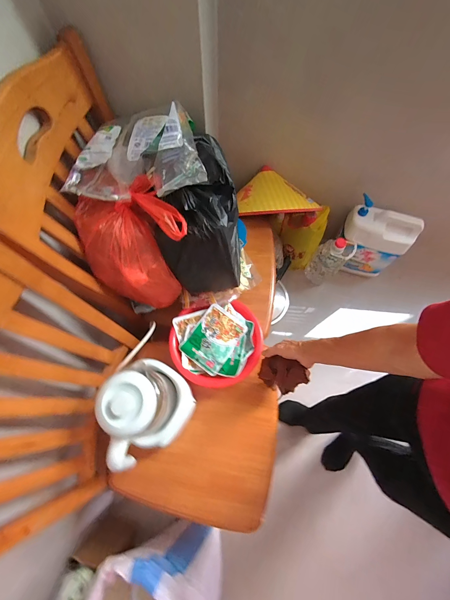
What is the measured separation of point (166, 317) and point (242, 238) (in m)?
0.330

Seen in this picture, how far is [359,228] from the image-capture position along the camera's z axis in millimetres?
1021

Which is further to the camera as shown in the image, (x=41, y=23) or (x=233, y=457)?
(x=233, y=457)

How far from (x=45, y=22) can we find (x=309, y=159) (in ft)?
3.774

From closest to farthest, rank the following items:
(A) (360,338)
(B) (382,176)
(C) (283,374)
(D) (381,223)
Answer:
1. (A) (360,338)
2. (C) (283,374)
3. (D) (381,223)
4. (B) (382,176)

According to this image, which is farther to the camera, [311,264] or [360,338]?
[311,264]

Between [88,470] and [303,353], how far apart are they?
0.528 metres

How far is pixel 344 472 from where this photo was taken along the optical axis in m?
1.020

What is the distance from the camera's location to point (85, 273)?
0.516m

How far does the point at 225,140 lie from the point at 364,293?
1392mm

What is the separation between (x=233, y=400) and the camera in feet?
2.184

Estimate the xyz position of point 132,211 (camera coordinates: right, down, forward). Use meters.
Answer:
(-0.186, -0.180, 0.524)

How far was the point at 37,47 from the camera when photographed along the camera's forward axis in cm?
43.6

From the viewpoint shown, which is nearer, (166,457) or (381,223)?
(166,457)

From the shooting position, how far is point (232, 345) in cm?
64.3

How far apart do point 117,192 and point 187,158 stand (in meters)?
0.152

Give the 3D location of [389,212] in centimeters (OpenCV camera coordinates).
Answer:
(62.1, -32.8, 97.6)

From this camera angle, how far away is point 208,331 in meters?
0.644

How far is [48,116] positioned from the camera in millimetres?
452

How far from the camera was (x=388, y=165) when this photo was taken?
50.96 inches

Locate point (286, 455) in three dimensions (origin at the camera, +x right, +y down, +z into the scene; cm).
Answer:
(24.2, 61.3, 102.4)

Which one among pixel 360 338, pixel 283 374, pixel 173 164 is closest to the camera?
pixel 360 338

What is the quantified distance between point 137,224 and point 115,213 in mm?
44
